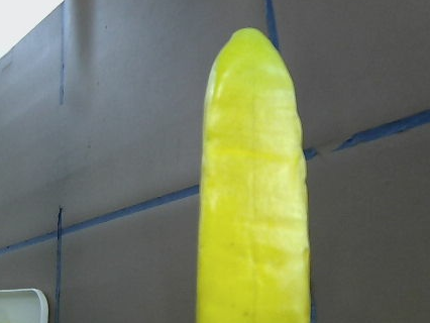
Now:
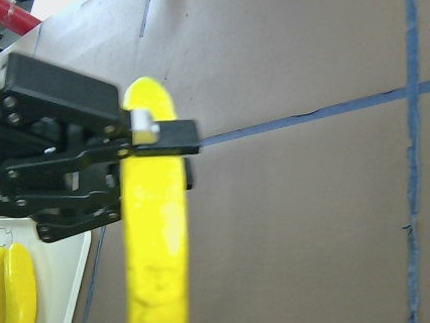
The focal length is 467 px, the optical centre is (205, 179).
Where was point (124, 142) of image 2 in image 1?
moved
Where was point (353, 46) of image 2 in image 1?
hidden
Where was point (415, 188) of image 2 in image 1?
hidden
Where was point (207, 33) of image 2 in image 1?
[119, 101]
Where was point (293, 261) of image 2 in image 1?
hidden
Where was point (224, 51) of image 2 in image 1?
[136, 120]
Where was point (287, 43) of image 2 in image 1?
[187, 113]
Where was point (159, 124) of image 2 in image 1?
moved
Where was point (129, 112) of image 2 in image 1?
moved
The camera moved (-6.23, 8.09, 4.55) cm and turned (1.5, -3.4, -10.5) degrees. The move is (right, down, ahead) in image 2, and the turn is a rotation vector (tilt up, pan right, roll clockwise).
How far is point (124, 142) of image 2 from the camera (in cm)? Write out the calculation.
Match in image 1: it moved, so can't triangulate
Estimated depth ≈ 26.2 cm
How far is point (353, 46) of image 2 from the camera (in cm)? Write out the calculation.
Match in image 1: hidden, so can't triangulate
Estimated depth ≈ 42.8 cm
